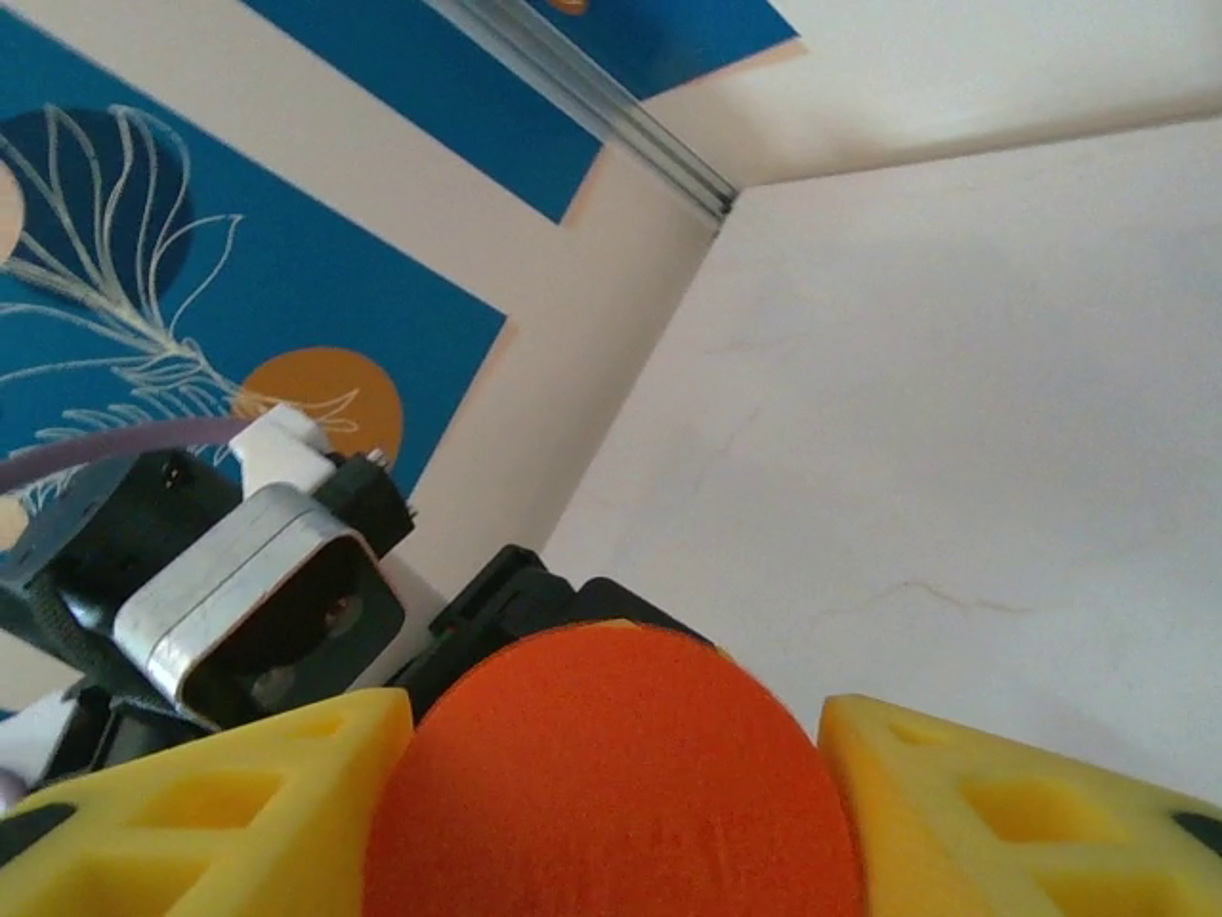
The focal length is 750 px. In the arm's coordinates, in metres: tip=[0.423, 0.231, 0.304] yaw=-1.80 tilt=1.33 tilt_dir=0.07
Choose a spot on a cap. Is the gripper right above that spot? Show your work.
Cap: pixel (611, 822)
Going straight down, the gripper lands: right of the image
Error right in the image ≈ 0.013 m (as if seen from straight overhead; perspective puts the point's pixel left of the landing spot)
Error up in the image ≈ -0.016 m
Image right, in the arm's axes = (cos(yaw), sin(yaw)) = (cos(-1.80), sin(-1.80)) = (-0.227, -0.974)
Image up, in the arm's axes = (-sin(yaw), cos(yaw)) = (0.974, -0.227)
Move = error right × image right + error up × image up = 0.013 × (-0.227, -0.974) + (-0.016) × (0.974, -0.227) = (-0.019, -0.009) m
Goal = tip + move = (0.423, 0.231) + (-0.019, -0.009) = (0.404, 0.222) m
Distance to move = √((-0.019)² + (-0.009)²) = 0.021 m
Lined up (within 0.02 m)? 0.021 ≥ 0.02, so no
